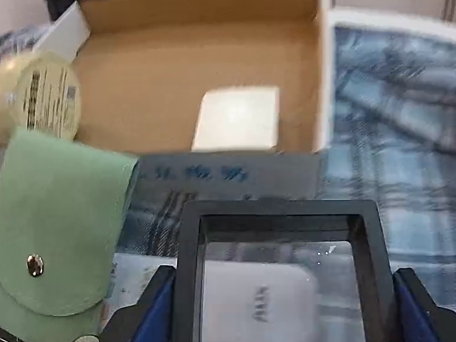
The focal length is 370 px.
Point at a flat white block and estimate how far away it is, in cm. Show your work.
Location: (238, 116)
Opposite edges: (197, 118), (279, 118)
Size in pixels = 279 − 197 = 82 px
Physical size ≈ 4.7 cm
Distance from the camera = focal length × physical size ÷ size in pixels = 370 × 4.7 ÷ 82 = 21.2 cm
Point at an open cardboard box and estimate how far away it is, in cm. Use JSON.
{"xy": [201, 78], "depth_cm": 25.8}
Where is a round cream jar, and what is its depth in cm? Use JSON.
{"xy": [31, 104], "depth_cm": 18.0}
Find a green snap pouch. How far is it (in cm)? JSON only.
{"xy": [55, 238], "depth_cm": 13.2}
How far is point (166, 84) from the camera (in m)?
0.257
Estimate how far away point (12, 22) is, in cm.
138.2
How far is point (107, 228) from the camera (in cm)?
13.4
